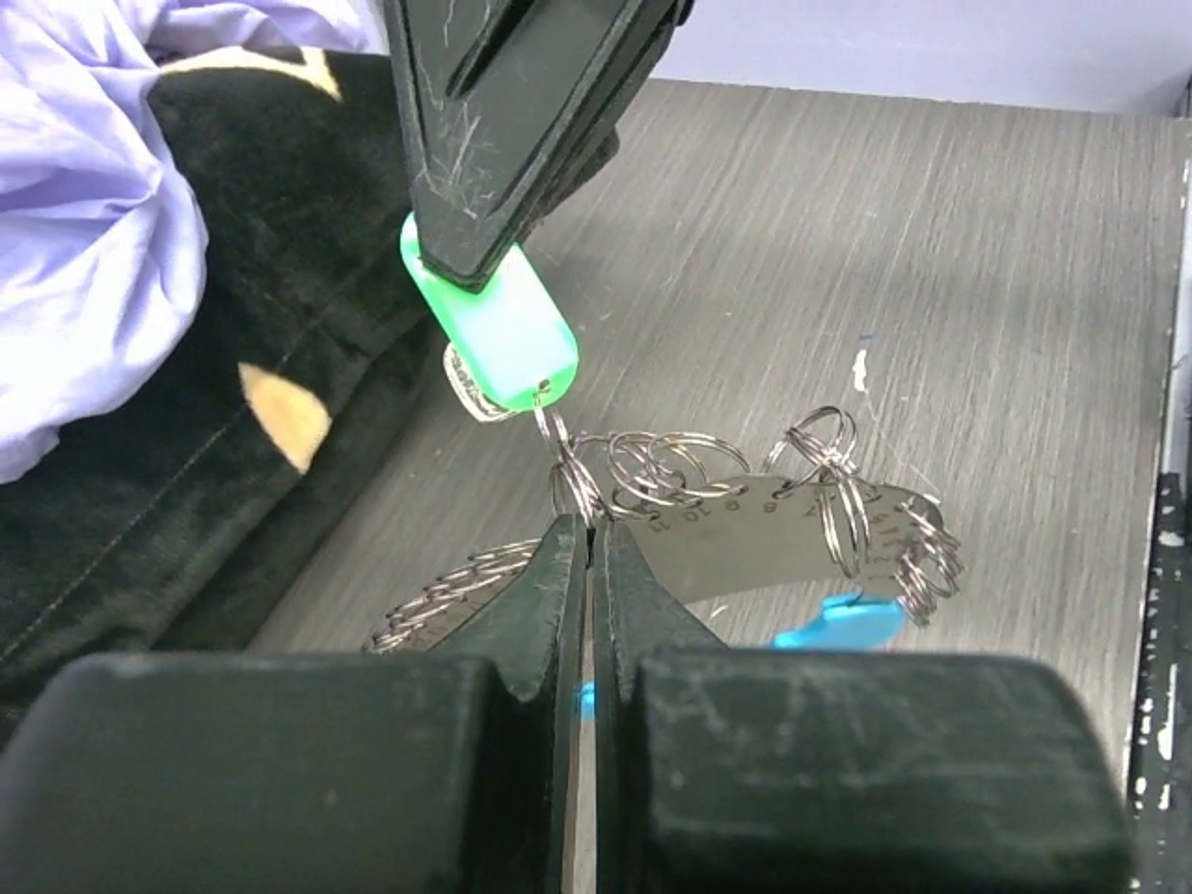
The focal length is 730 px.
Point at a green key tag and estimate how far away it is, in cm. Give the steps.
Position in the image: (511, 336)
Edges: (443, 331), (538, 275)
Size in pixels = sqrt((538 - 443)**2 + (331 - 275)**2) = 110 px
Physical size ~ 2.2 cm
Distance from the camera = focal length * physical size / size in pixels = 730 * 2.2 / 110 = 14.6 cm
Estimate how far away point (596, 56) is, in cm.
13.9
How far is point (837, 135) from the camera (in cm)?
56.0
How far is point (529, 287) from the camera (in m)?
0.149
